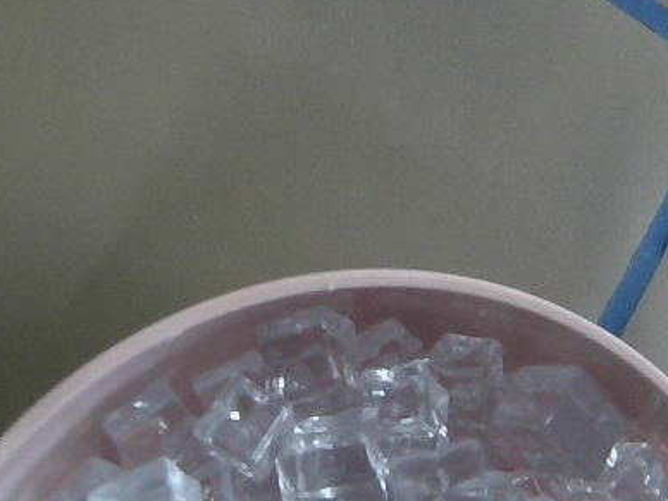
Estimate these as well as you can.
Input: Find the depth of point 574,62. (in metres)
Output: 0.272
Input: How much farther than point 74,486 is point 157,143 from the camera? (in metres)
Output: 0.044
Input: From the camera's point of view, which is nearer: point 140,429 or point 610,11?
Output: point 140,429
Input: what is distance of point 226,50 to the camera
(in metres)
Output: 0.256
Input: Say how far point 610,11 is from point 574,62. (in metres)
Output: 0.023
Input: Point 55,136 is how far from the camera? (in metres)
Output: 0.250
